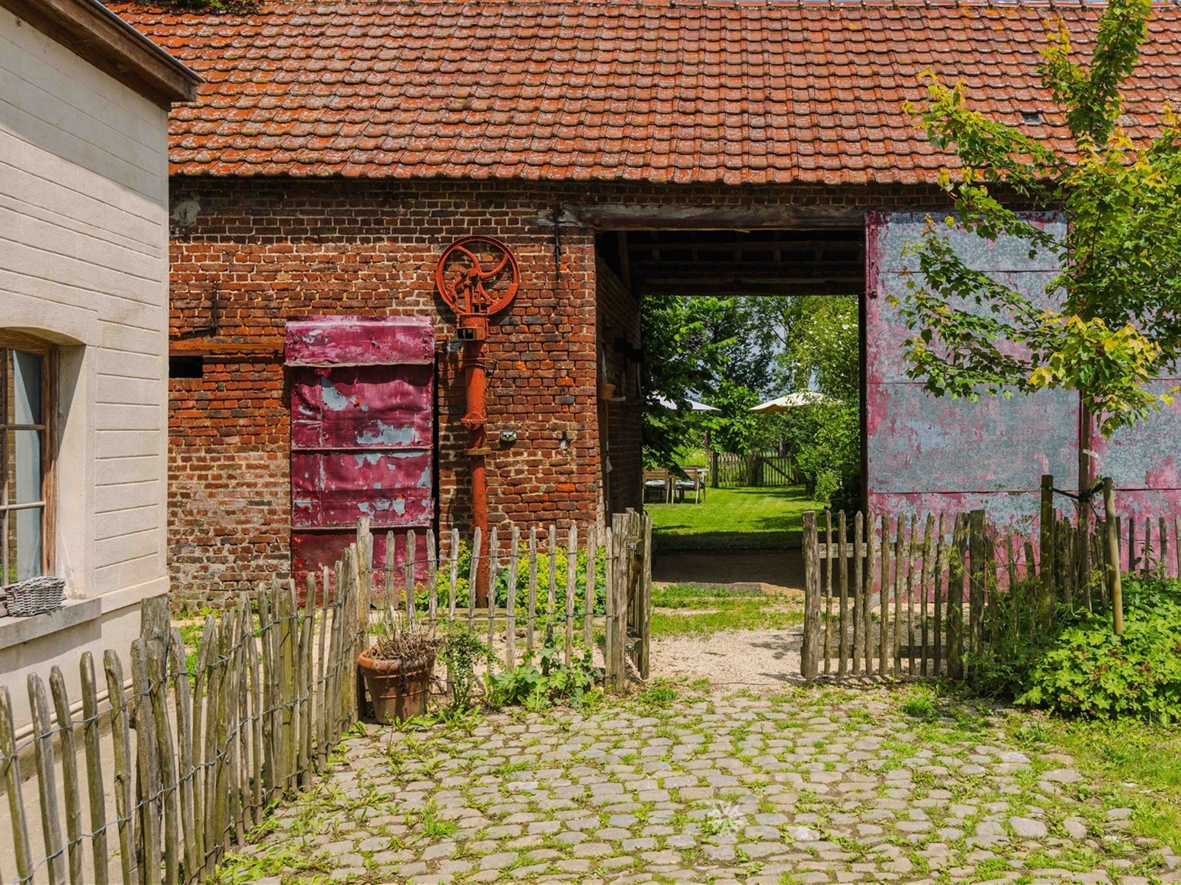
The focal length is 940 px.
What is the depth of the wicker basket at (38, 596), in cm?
524.2
